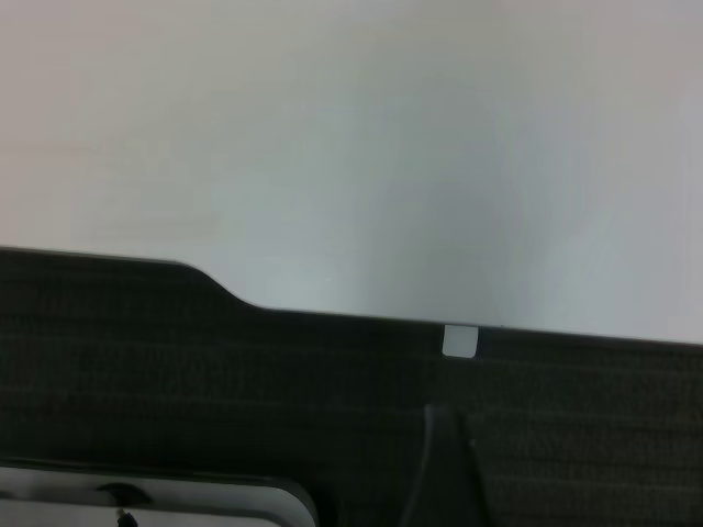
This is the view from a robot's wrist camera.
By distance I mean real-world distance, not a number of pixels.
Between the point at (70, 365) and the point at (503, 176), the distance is 1000 mm.
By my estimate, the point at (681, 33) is 456 mm from the camera.
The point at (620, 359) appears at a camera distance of 1236 mm.
